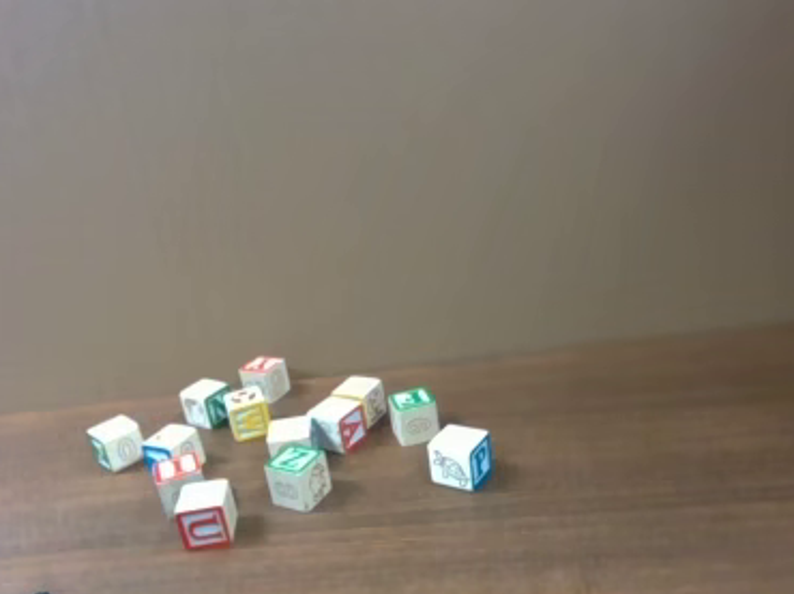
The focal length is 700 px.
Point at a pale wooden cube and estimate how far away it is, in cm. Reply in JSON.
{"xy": [299, 468], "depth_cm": 44.7}
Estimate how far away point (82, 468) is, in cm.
54.6
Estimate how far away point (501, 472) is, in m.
0.464
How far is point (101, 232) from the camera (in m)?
0.601
